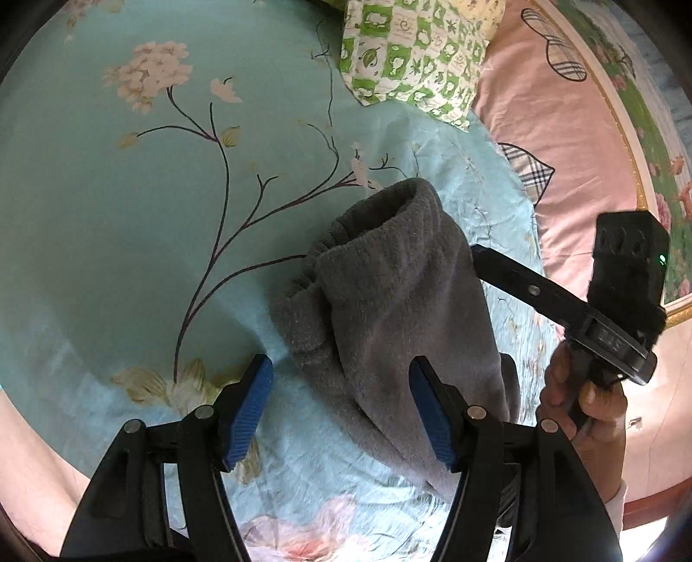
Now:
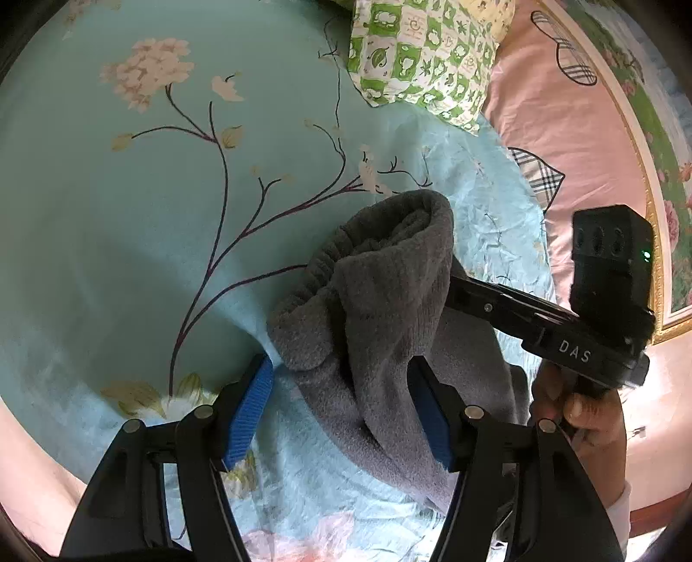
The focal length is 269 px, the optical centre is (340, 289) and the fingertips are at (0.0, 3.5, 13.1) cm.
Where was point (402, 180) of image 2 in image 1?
[393, 176]
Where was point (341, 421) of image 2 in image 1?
[341, 400]
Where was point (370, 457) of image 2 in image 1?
[369, 437]
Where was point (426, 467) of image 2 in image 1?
[423, 448]
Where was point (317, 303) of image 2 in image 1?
[315, 289]
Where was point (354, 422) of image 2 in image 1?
[353, 402]
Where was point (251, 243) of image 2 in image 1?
[251, 234]
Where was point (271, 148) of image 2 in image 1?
[269, 146]
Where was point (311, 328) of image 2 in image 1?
[311, 312]
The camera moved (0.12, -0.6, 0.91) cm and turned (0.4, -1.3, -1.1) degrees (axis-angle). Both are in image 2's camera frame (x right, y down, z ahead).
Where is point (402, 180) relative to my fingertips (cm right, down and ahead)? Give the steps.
Same point in image 1: (393, 176)
Lens distortion: small
Corrected for the turn = (393, 176) rotated by (-0.4, 1.3, 1.1) degrees = (401, 179)
Shift in x = 401 - 402 = -1 px, too small to triangulate
Depth: about 23.2 cm
Right of the camera: about 5.8 cm
Down from the camera: about -10.2 cm
Offset = (right, down, depth) - fingertips = (5.8, -10.2, 23.2) - (0.0, 3.5, 13.1) = (5.8, -13.7, 10.1) cm
Between the fingers? no
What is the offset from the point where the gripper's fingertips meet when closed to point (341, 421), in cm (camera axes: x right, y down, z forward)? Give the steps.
Same point in image 1: (341, 400)
Lens distortion: too large to triangulate
Depth: about 11.9 cm
Right of the camera: about 0.0 cm
Down from the camera: about 6.4 cm
Offset = (right, down, depth) - fingertips = (0.0, 6.4, 11.9) - (0.0, 3.5, 13.1) = (0.0, 2.9, -1.2) cm
Between the fingers? no
